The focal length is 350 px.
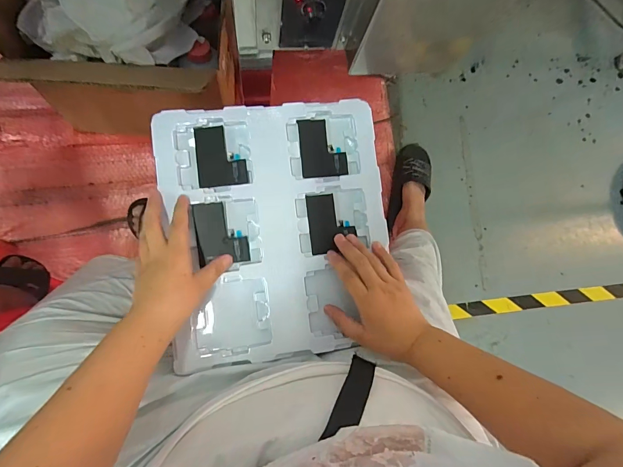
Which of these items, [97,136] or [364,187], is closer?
[364,187]

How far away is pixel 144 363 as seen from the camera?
31.3 centimetres

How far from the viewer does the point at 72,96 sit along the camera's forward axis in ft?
2.40

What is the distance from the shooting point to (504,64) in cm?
110.4

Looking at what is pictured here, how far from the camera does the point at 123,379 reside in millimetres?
294

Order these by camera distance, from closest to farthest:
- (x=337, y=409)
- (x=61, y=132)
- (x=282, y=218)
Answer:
(x=337, y=409), (x=282, y=218), (x=61, y=132)

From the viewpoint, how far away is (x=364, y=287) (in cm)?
41.4

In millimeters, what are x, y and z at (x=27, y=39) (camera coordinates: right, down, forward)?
(-514, -351, 638)

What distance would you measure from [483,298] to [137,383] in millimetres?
972

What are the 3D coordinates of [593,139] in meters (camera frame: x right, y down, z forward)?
(0.897, -0.301, 1.125)

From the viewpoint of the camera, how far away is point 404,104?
41.47 inches

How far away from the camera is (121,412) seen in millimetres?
290

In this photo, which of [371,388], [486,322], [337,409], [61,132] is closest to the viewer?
[337,409]

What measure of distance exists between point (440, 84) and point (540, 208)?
0.48m

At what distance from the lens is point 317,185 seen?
1.490 feet

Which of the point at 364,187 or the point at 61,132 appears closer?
the point at 364,187

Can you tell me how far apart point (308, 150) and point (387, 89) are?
2.262 feet

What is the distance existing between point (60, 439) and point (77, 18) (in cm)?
65.4

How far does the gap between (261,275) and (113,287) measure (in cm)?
22.9

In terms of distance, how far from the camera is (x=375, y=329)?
40.5 centimetres

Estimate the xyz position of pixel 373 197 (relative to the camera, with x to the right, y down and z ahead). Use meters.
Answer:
(0.081, -0.046, 0.459)

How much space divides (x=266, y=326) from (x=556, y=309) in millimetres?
1024
